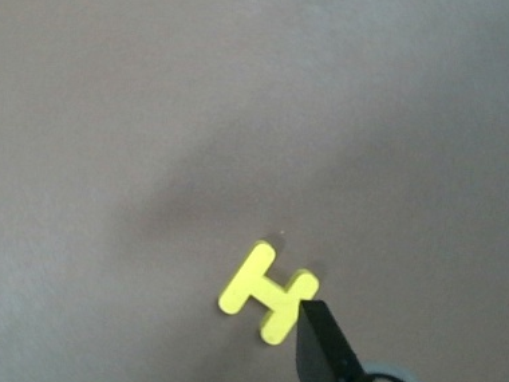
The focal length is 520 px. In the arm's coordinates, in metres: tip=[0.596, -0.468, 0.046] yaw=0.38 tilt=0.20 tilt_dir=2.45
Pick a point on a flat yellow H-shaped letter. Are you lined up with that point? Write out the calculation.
Flat yellow H-shaped letter: at (268, 292)
Spot straight below the gripper: (166, 289)
Error right in the image ≈ 0.042 m
Error up in the image ≈ -0.001 m
Image right, in the arm's axes = (cos(yaw), sin(yaw)) = (cos(0.38), sin(0.38)) = (0.929, 0.371)
Image up, in the arm's axes = (-sin(yaw), cos(yaw)) = (-0.371, 0.929)
Move = error right × image right + error up × image up = 0.042 × (0.929, 0.371) + (-0.001) × (-0.371, 0.929) = (0.039, 0.015) m
Target = tip + move = (0.596, -0.468) + (0.039, 0.015) = (0.635, -0.453) m
Distance to move = √(0.039² + 0.015²) = 0.042 m
Lined up (within 0.02 m)? 0.042 ≥ 0.02, so no
